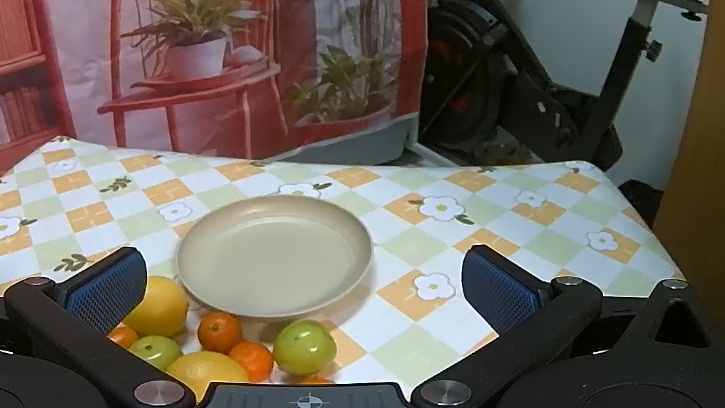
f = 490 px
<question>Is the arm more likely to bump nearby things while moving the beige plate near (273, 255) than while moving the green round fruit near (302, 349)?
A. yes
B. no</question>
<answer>A. yes</answer>
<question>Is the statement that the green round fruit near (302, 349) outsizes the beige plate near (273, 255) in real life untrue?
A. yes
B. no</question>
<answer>A. yes</answer>
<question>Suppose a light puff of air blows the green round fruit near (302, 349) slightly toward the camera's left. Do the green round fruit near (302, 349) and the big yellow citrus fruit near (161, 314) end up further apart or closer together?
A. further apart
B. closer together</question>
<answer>B. closer together</answer>
